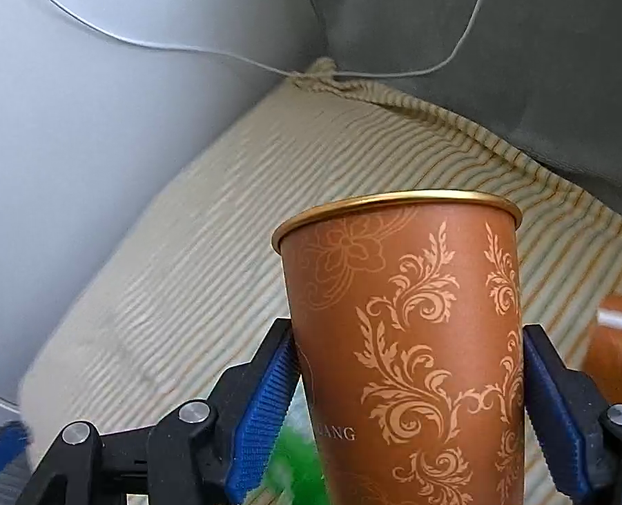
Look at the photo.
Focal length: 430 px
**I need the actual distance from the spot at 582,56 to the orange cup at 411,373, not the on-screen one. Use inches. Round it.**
Just about 9 inches.

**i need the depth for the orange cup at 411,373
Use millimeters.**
Around 78 millimeters.

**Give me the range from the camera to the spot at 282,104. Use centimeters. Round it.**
The spot at 282,104 sits about 40 centimeters away.

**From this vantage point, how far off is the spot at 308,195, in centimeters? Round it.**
32 centimeters, roughly.

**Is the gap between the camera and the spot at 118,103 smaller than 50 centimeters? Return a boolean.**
True

